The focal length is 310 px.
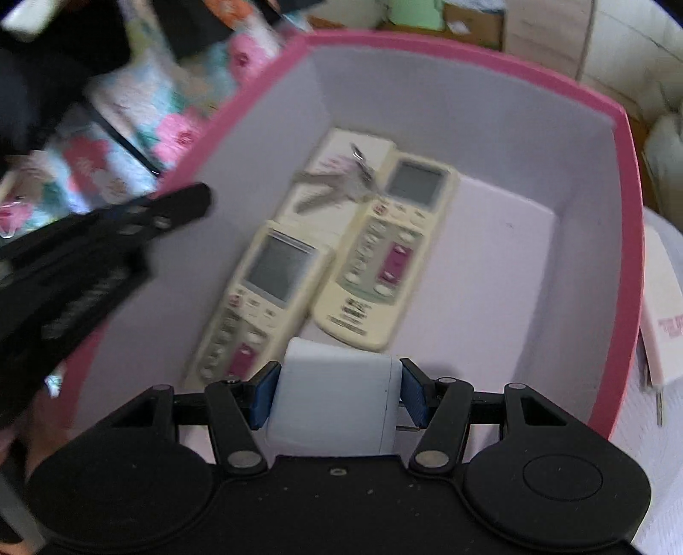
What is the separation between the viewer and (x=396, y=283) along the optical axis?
176mm

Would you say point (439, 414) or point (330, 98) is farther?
point (330, 98)

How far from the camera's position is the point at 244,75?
75.0 centimetres

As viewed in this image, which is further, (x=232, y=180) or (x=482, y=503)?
(x=232, y=180)

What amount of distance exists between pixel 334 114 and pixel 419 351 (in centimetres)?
17.5

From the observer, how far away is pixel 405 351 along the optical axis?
17.6cm

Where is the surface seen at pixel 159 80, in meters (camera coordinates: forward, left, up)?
(0.485, 0.383, 0.466)

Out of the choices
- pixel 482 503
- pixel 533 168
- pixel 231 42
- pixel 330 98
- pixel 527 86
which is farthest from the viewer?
pixel 231 42

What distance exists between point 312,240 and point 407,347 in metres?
0.082

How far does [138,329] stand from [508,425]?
0.532 ft

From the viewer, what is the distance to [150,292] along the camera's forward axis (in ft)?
0.458

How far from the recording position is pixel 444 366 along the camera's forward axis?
17.0 centimetres

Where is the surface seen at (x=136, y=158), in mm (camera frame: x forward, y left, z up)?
(592, 476, 327)

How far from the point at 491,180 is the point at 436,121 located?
5.9 cm

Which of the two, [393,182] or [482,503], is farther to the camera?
[393,182]

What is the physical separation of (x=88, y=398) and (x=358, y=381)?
0.441 ft

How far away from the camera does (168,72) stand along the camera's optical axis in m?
0.505

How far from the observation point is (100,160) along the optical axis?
0.541 meters

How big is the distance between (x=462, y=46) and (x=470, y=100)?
35 millimetres

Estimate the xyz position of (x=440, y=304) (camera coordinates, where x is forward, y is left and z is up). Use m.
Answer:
(0.183, -0.062, -0.005)

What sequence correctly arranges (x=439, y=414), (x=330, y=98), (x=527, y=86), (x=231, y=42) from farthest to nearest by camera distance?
(x=231, y=42), (x=330, y=98), (x=527, y=86), (x=439, y=414)

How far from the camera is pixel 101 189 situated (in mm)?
575

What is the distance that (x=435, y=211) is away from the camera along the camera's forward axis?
0.613 feet
